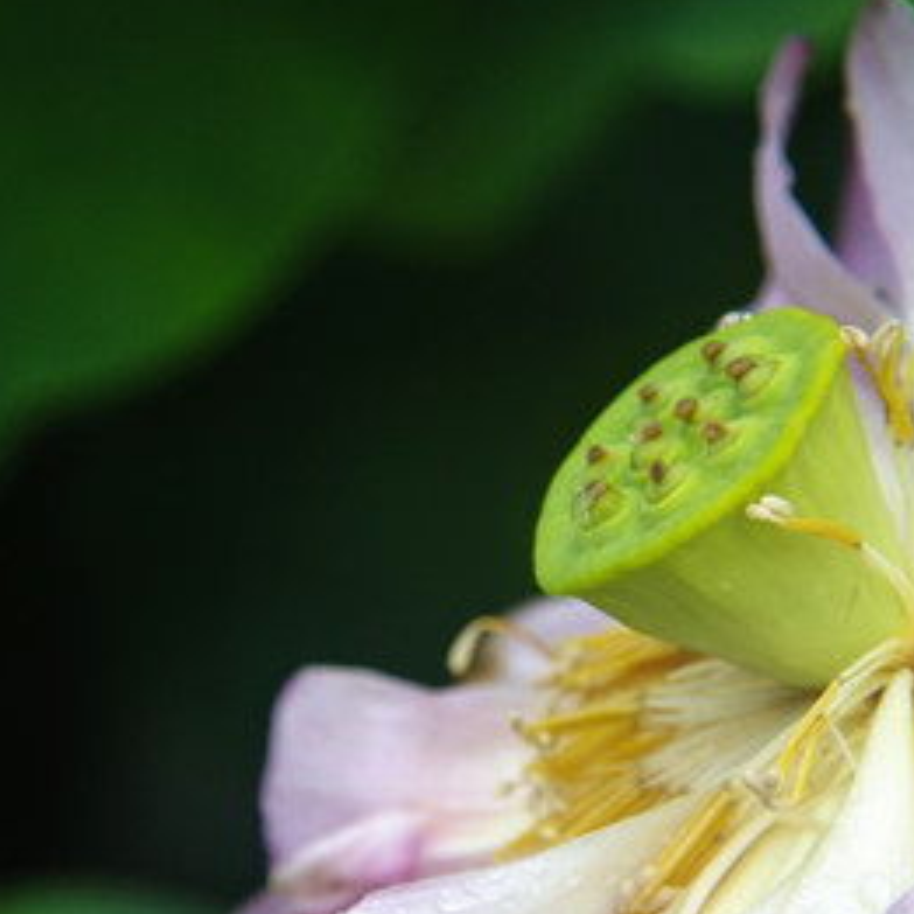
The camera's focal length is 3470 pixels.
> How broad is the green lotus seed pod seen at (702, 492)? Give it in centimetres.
3.3 centimetres
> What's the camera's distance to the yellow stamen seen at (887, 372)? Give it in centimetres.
34.5 centimetres
